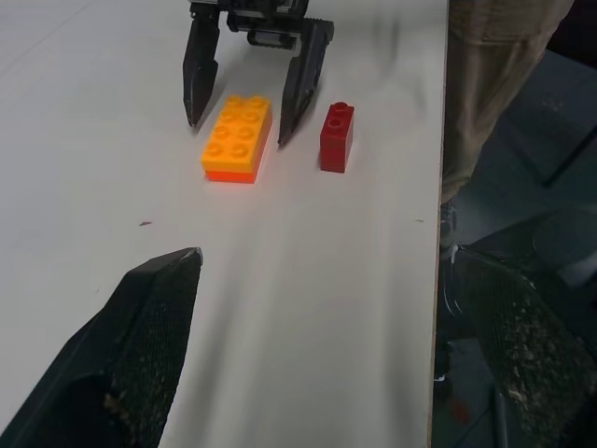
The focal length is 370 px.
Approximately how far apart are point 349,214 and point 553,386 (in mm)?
144

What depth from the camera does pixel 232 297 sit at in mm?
177

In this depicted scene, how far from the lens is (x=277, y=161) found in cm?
22.7

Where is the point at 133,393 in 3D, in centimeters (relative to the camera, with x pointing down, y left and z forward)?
(2.9, 2.8, 6.2)

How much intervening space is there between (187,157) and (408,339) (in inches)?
6.63

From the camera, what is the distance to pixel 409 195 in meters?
0.207

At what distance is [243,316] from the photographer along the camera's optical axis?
17.1 centimetres

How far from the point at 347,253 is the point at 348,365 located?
5.6 cm

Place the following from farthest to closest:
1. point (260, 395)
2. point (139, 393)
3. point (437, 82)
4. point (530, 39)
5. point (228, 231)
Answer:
point (530, 39), point (437, 82), point (228, 231), point (260, 395), point (139, 393)

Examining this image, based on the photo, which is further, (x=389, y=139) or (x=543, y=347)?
(x=389, y=139)

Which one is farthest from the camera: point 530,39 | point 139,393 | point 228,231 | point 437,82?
point 530,39

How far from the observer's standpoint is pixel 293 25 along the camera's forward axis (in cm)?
23.9

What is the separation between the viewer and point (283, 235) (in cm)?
19.6

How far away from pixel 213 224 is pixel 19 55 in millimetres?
312

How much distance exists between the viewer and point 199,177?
223 millimetres

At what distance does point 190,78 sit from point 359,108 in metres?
0.118

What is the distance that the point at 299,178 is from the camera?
218 mm

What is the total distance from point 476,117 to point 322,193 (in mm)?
760

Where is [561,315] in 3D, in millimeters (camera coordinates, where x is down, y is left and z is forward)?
(15, -45, 61)

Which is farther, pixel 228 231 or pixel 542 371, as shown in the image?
pixel 228 231

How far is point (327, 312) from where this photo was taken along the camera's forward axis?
169 mm

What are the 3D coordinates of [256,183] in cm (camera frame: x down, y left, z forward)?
(-2.5, 2.4, 21.8)

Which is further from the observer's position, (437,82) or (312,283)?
(437,82)
